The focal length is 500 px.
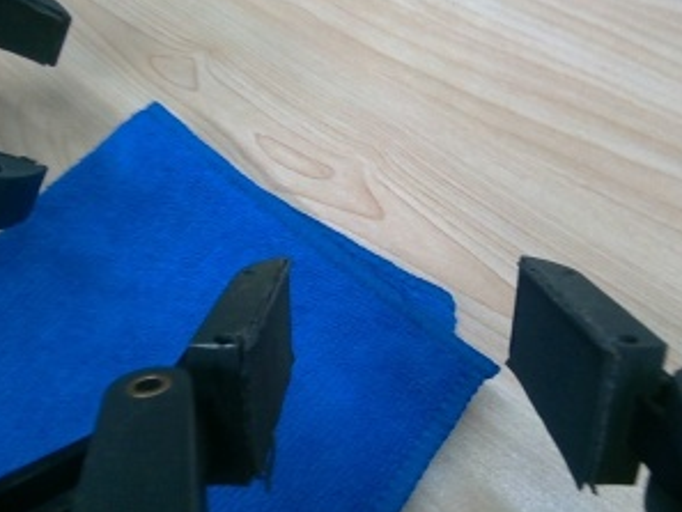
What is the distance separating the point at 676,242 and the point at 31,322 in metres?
0.210

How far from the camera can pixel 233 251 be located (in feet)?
0.543

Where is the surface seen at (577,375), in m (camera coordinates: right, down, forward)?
(0.036, 0.018, 0.073)

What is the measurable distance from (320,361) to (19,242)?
0.106m

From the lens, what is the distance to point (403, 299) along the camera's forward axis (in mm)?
152

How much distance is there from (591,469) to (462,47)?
0.601 feet

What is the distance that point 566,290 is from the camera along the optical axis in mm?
81

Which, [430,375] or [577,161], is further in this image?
[577,161]

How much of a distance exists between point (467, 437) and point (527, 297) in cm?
6.8

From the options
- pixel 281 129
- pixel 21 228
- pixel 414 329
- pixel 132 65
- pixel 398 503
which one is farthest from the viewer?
pixel 132 65

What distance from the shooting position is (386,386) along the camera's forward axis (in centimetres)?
14.1

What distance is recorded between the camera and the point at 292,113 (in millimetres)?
199

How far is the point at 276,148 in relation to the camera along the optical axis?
0.192 m

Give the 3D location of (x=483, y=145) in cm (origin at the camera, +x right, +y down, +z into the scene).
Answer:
(5.3, -4.1, 18.4)

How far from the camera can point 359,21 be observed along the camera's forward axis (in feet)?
0.724

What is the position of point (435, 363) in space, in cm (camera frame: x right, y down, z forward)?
(2.7, 3.1, 14.0)

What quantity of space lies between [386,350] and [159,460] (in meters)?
0.099

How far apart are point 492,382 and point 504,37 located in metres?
0.147

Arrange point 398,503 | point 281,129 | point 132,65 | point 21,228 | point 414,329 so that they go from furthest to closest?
point 132,65, point 281,129, point 21,228, point 414,329, point 398,503

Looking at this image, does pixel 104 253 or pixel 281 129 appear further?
pixel 281 129

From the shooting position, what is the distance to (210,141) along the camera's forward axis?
196 mm

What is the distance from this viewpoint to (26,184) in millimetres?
135

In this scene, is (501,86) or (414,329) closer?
(414,329)
